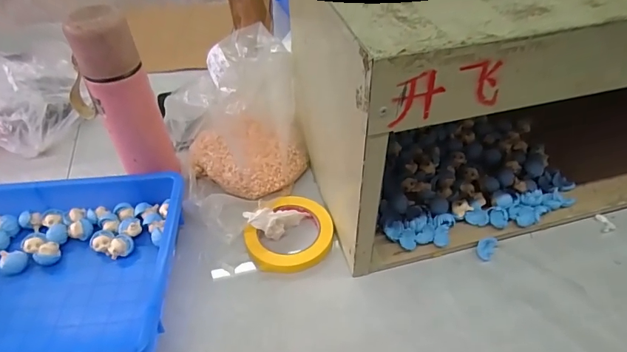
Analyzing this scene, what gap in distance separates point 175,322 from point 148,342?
7.9cm

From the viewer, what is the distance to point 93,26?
1.347ft

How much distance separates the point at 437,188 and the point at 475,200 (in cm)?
5.1

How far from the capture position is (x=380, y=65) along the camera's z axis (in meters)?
0.305

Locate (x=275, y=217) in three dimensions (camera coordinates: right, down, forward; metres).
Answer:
(-0.046, 0.050, 0.510)

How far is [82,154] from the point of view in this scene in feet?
2.303

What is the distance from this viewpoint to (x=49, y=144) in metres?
0.653

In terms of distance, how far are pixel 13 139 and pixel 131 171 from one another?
22.8 centimetres

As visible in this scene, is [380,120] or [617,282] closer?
[380,120]

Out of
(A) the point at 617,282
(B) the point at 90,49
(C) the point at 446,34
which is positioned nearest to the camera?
(C) the point at 446,34

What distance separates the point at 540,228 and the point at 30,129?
714 millimetres

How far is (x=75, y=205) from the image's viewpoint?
21.30 inches

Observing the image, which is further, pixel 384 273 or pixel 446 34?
pixel 384 273

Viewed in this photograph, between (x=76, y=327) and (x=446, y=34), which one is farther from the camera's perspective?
(x=76, y=327)

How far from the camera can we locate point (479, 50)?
0.317 m

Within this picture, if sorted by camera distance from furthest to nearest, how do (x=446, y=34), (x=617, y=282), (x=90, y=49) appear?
(x=617, y=282)
(x=90, y=49)
(x=446, y=34)

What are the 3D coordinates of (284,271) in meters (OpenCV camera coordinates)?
(-0.035, 0.112, 0.494)

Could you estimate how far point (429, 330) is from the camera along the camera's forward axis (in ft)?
1.436

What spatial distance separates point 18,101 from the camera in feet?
2.063

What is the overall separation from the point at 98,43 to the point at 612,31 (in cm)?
46.5

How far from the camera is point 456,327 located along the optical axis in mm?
443

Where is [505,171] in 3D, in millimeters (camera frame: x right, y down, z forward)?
(257, -6, 560)

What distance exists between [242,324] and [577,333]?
0.356 meters
